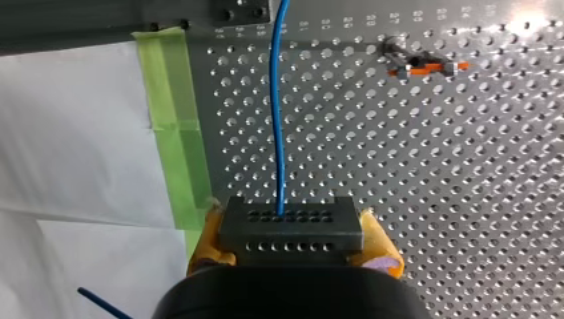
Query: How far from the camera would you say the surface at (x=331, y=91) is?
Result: 383 mm, roughly.
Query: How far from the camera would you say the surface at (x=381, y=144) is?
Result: 399 mm, roughly.
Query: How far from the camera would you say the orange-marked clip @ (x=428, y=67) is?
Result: 216 mm, roughly.
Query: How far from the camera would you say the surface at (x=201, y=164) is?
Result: 429 mm, roughly.
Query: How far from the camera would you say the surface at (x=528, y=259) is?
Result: 417 mm, roughly.
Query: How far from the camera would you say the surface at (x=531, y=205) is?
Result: 396 mm, roughly.
